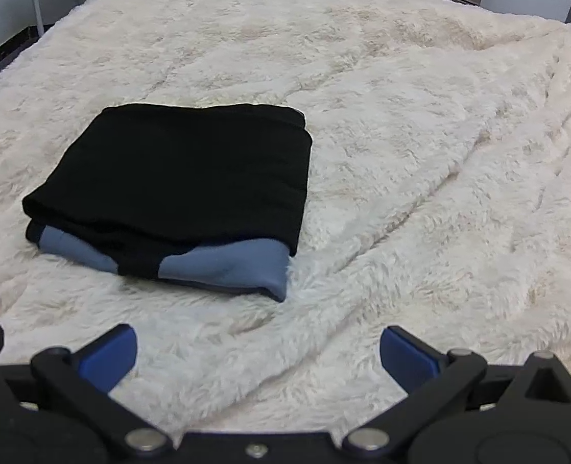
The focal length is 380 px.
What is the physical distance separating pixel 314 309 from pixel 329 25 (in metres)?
0.47

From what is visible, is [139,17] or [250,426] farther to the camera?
[139,17]

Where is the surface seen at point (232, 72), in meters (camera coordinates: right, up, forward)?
(-0.063, 0.197, 0.435)

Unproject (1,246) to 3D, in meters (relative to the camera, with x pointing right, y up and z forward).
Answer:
(-0.233, -0.011, 0.250)

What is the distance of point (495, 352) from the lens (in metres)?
0.22

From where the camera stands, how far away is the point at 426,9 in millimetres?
594

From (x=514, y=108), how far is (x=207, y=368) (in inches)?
19.95

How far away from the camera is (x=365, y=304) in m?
0.26

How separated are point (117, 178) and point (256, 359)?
0.605 ft

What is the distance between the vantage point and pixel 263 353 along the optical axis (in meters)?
0.22

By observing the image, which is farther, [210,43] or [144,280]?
[210,43]

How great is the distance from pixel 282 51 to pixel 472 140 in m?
0.27

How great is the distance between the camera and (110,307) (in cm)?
23.9

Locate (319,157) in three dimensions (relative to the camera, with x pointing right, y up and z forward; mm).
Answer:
(33, 71, 358)

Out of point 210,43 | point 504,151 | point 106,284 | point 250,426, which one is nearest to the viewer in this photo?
point 250,426

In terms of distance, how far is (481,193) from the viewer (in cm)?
34.1

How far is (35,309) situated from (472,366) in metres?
0.27

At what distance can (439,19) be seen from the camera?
1.957 feet

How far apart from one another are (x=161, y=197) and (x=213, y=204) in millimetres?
42

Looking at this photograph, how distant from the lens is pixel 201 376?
20.4 centimetres

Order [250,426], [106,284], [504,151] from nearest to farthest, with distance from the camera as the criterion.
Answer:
[250,426]
[106,284]
[504,151]

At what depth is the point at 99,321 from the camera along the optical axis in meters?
0.23

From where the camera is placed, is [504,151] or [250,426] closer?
[250,426]
